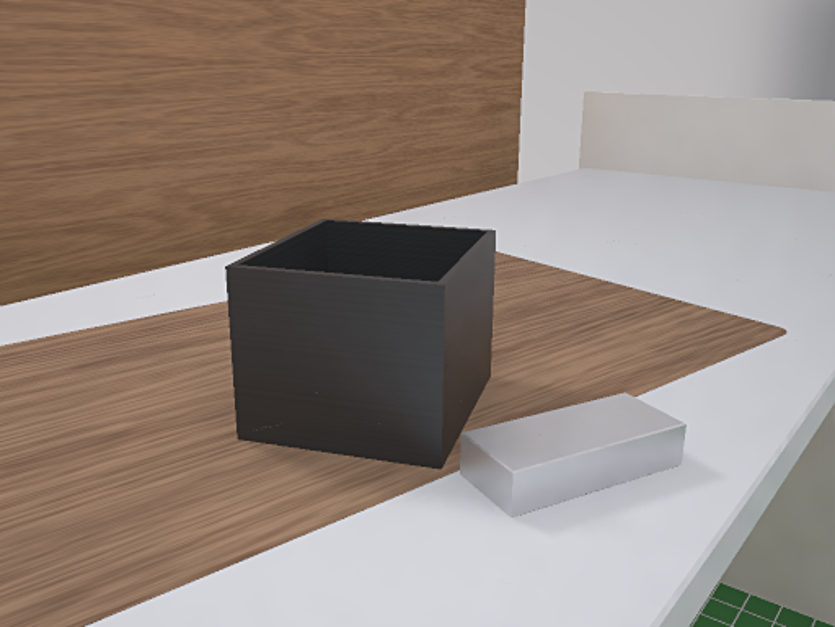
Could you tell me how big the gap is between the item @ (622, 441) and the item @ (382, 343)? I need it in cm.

1.0

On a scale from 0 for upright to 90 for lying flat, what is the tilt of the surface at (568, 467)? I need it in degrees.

1

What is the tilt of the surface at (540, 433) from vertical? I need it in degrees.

90

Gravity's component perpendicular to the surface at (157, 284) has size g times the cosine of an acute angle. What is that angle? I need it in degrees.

0

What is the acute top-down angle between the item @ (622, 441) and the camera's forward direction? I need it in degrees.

61

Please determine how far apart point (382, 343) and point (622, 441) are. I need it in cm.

12.3

